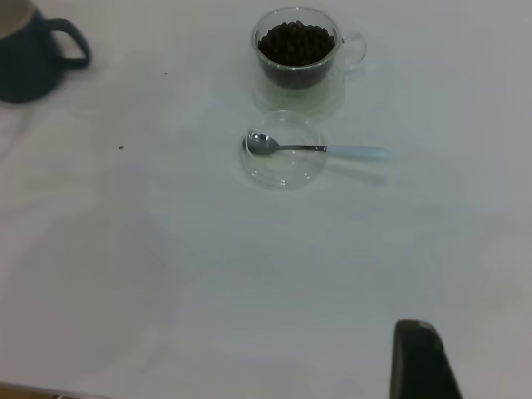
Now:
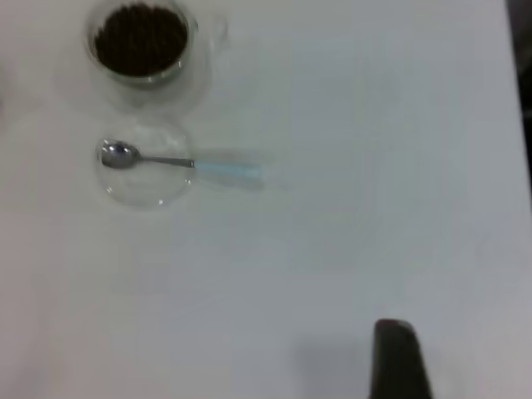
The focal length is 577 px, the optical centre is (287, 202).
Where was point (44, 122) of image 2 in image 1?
[201, 115]
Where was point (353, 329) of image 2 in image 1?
[476, 317]
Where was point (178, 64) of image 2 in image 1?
[325, 62]
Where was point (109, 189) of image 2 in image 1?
[248, 170]
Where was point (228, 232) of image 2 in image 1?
[353, 216]
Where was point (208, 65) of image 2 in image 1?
[345, 85]
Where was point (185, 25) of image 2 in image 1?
[333, 38]
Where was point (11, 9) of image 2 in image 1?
[187, 36]
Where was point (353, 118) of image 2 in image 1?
[478, 135]
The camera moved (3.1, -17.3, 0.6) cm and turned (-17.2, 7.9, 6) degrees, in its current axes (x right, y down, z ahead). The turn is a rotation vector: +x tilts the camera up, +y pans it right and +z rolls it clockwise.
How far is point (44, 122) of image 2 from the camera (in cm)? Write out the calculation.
Match in image 1: (201, 115)
Lens distortion: small
Corrected for the turn = (201, 115) rotated by (17.2, -7.9, -6) degrees = (84, -67)
Shift in y = -67 − 122 = -189 px
Pixels from centre = -67 − 202 = -269 px
Depth = (focal length × move down − pixels from centre × move ahead) ÷ shift = (577 × (-17.3) − (-269) × 0.6) ÷ (-189) = (-9982.1 − (-161.4)) ÷ (-189) = -9820.7 ÷ (-189) = 52.0 cm
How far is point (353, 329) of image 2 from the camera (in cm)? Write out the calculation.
Match in image 1: (476, 317)
Lens distortion: small
Corrected for the turn = (476, 317) rotated by (17.2, -7.9, -6) degrees = (391, 126)
Shift in y = 126 − 329 = -203 px
Pixels from centre = 126 − 202 = -76 px
Depth = (focal length × move down − pixels from centre × move ahead) ÷ shift = (577 × (-17.3) − (-76) × 0.6) ÷ (-203) = (-9982.1 − (-45.6)) ÷ (-203) = -9936.5 ÷ (-203) = 48.9 cm
